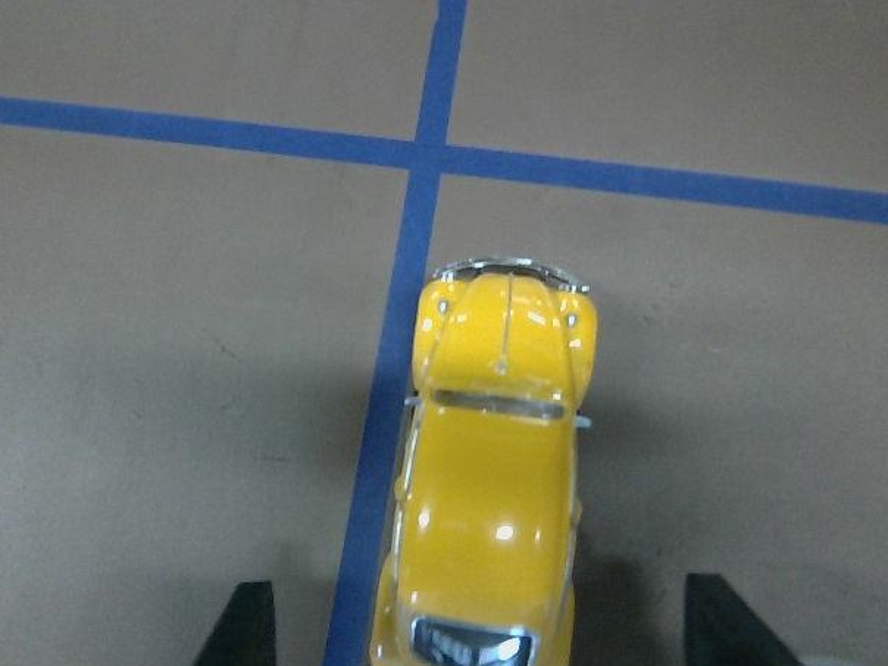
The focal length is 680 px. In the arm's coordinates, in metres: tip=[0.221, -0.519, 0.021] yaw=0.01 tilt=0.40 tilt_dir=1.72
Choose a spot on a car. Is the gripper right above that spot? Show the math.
Car: at (474, 599)
Going straight down, the gripper lands at: (474, 599)
Gap right in the picture ≈ 0.000 m
Gap up in the picture ≈ 0.002 m
Picture right, in the arm's axes = (cos(yaw), sin(yaw)) = (cos(0.01), sin(0.01)) = (1.000, 0.010)
Picture up, in the arm's axes = (-sin(yaw), cos(yaw)) = (-0.010, 1.000)
Move = gap right × picture right + gap up × picture up = 0.000 × (1.000, 0.010) + 0.002 × (-0.010, 1.000) = (0.000, 0.002) m
Target = tip + move = (0.221, -0.519) + (0.000, 0.002) = (0.221, -0.517) m
Distance to move = √(0.000² + 0.002²) = 0.002 m
Lined up (within 0.02 m)? 0.002 < 0.02, so yes
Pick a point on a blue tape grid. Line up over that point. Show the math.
Blue tape grid: at (425, 155)
Going straight down, the gripper lands at: (474, 599)
Gap right in the picture ≈ -0.011 m
Gap up in the picture ≈ 0.133 m
Picture right, in the arm's axes = (cos(yaw), sin(yaw)) = (cos(0.01), sin(0.01)) = (1.000, 0.010)
Picture up, in the arm's axes = (-sin(yaw), cos(yaw)) = (-0.010, 1.000)
Move = gap right × picture right + gap up × picture up = -0.011 × (1.000, 0.010) + 0.133 × (-0.010, 1.000) = (-0.012, 0.133) m
Target = tip + move = (0.221, -0.519) + (-0.012, 0.133) = (0.209, -0.386) m
Distance to move = √((-0.012)² + 0.133²) = 0.134 m
Lined up before moving (within 0.02 m)? 0.134 ≥ 0.02, so no
